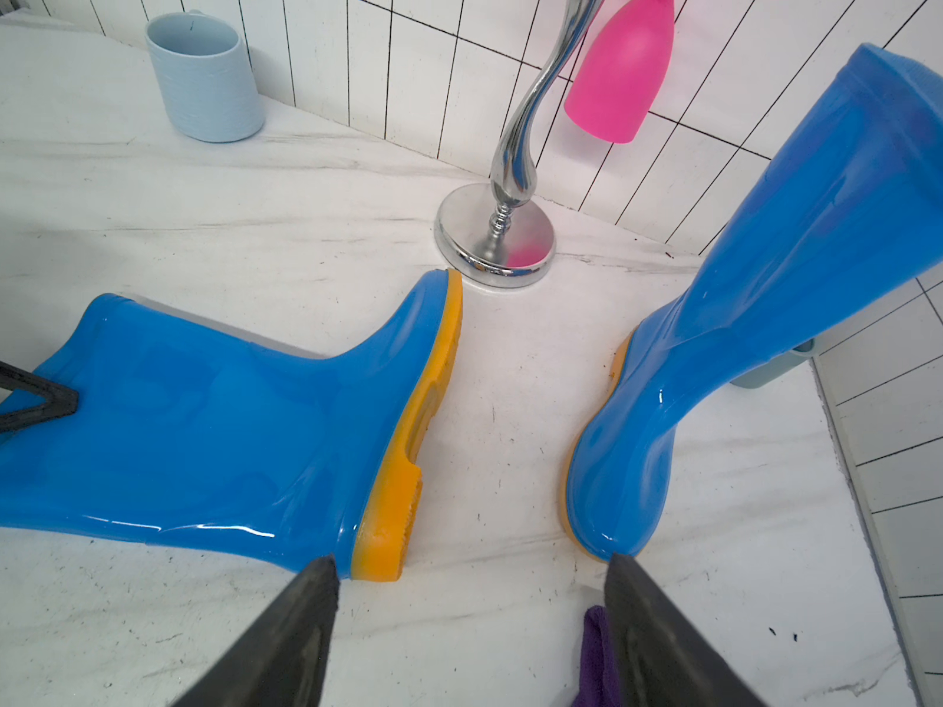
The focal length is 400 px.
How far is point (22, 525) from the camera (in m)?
0.234
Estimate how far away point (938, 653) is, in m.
0.368
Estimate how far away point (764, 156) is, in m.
0.468
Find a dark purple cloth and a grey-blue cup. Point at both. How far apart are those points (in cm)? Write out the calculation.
Dark purple cloth: at (594, 646), depth ≈ 27.5 cm
Grey-blue cup: at (213, 104), depth ≈ 44.5 cm
Gap in the image plane ≈ 58.7 cm
Depth gap = 44.5 − 27.5 = 17.0 cm
Straight-line distance = √(gap in the image plane² + depth gap²) = √(58.7² + 17.0²) = 61.1 cm
